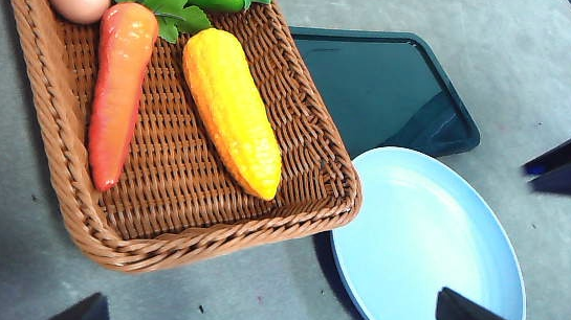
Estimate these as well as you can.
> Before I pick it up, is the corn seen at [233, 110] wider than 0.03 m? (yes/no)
yes
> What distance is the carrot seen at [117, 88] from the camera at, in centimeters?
Estimated at 31.1 cm.
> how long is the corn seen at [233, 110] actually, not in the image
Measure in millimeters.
It's about 135 mm long.
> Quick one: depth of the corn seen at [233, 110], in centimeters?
Estimated at 33.3 cm.
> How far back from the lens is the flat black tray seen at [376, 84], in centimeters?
51.1 cm or so.
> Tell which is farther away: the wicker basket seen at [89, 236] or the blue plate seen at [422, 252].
The blue plate is the farther one.
